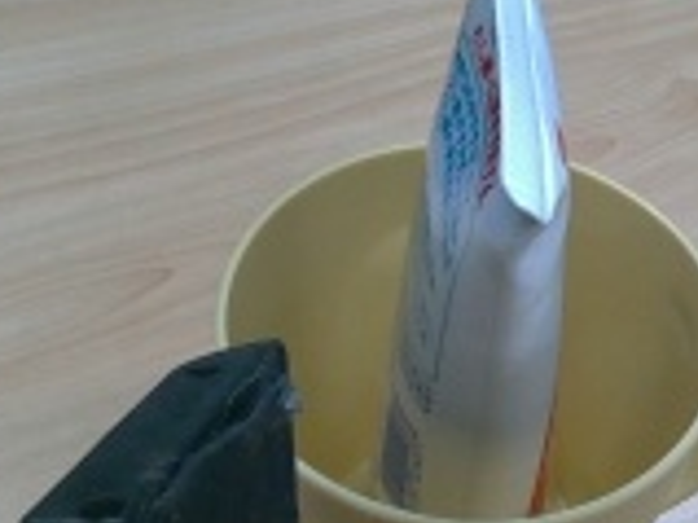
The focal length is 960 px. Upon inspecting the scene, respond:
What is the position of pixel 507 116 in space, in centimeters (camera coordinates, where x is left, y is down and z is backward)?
(-1.7, -1.5, -10.2)

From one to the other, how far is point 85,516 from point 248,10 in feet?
1.139

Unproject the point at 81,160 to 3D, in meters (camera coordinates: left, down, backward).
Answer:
(0.086, -0.032, -0.338)

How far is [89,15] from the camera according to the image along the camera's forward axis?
39.4cm

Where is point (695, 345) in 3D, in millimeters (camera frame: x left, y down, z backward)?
(-64, 15, -167)

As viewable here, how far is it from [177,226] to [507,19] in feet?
0.705

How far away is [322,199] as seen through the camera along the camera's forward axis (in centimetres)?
18.7

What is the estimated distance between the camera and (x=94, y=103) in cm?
35.8

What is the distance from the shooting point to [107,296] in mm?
297

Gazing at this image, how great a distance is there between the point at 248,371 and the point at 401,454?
0.242 feet

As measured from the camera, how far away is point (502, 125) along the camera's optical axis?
3.99 inches

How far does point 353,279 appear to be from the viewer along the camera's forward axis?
20.3cm

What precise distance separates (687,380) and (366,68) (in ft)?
0.763

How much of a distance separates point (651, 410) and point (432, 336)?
0.229ft

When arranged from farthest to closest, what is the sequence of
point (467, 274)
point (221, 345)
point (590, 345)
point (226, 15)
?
point (226, 15)
point (590, 345)
point (221, 345)
point (467, 274)

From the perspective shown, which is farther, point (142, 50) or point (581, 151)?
point (142, 50)

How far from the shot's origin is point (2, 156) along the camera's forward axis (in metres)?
0.340

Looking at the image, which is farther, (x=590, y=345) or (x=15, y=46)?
(x=15, y=46)

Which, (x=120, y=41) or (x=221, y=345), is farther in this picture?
(x=120, y=41)

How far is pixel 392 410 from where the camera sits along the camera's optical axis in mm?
165

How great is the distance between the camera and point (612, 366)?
0.193 meters

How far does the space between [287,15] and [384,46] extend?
0.138 ft

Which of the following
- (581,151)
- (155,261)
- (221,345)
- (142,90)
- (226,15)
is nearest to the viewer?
(221,345)
